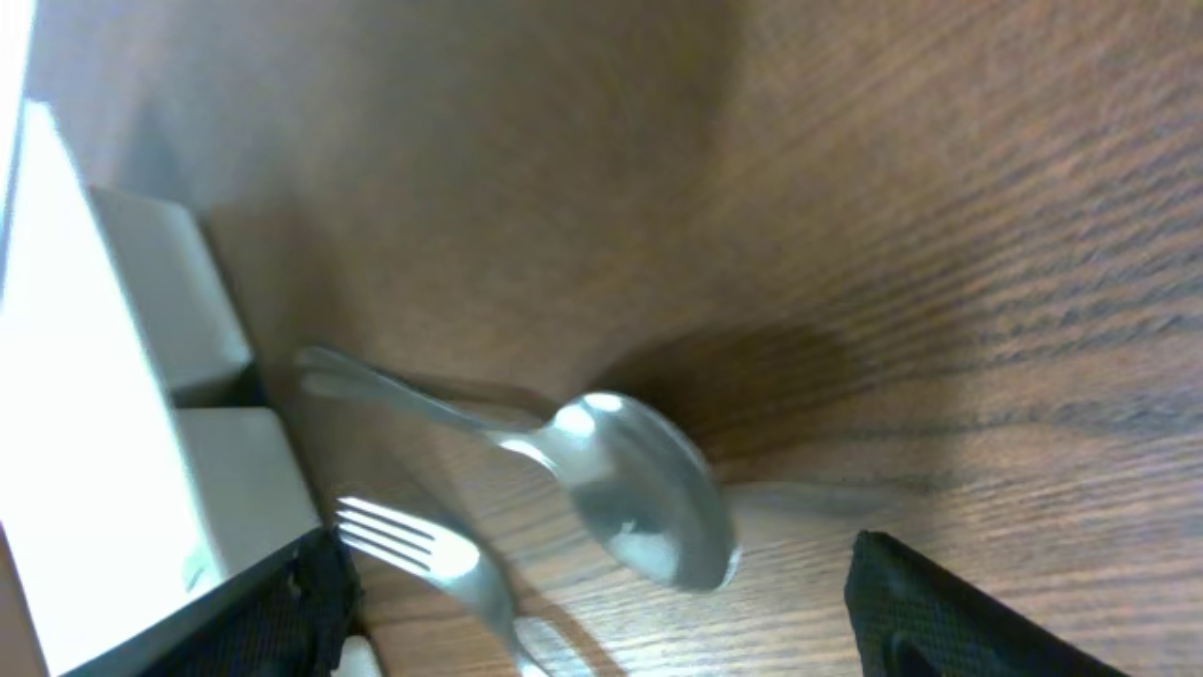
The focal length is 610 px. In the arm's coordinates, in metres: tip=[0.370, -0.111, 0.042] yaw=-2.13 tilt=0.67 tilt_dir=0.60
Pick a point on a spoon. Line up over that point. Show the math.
Spoon: at (624, 461)
Spot straight below the gripper: (730, 462)
Gap right in the image ≈ -0.019 m
Gap up in the image ≈ 0.000 m
Image right, in the arm's axes = (cos(yaw), sin(yaw)) = (cos(-2.13), sin(-2.13)) = (-0.531, -0.848)
Image up, in the arm's axes = (-sin(yaw), cos(yaw)) = (0.848, -0.531)
Move = gap right * image right + gap up * image up = -0.019 * (-0.531, -0.848) + 0.000 * (0.848, -0.531) = (0.010, 0.016) m
Target = tip + move = (0.370, -0.111) + (0.010, 0.016) = (0.380, -0.095) m
Distance to move = sqrt(0.010^2 + 0.016^2) = 0.019 m
Lined up before the move (within 0.02 m)? 0.019 < 0.02, so yes
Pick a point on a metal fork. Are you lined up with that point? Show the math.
Metal fork: at (403, 538)
Spot straight below the gripper: (730, 462)
Gap right in the image ≈ -0.115 m
Gap up in the image ≈ -0.054 m
Image right, in the arm's axes = (cos(yaw), sin(yaw)) = (cos(-2.13), sin(-2.13)) = (-0.531, -0.848)
Image up, in the arm's axes = (-sin(yaw), cos(yaw)) = (0.848, -0.531)
Move = gap right * image right + gap up * image up = -0.115 * (-0.531, -0.848) + (-0.054) * (0.848, -0.531) = (0.015, 0.126) m
Target = tip + move = (0.370, -0.111) + (0.015, 0.126) = (0.385, 0.015) m
Distance to move = sqrt(0.015^2 + 0.126^2) = 0.127 m
Lined up (within 0.02 m)? 0.127 >= 0.02, so no
